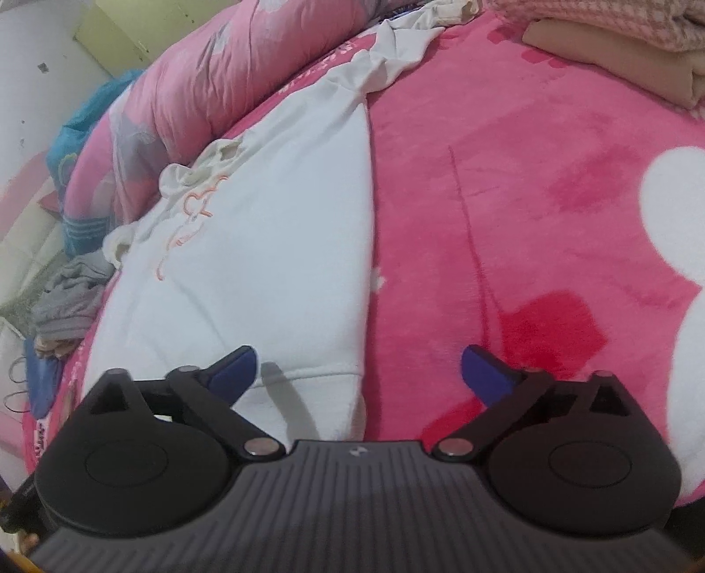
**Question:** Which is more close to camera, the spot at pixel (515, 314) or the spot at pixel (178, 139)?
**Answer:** the spot at pixel (515, 314)

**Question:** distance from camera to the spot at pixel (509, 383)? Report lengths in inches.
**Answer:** around 3.4 inches

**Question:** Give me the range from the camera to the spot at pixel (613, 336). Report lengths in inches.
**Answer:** around 4.2 inches

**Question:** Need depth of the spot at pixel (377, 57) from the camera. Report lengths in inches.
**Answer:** around 14.1 inches

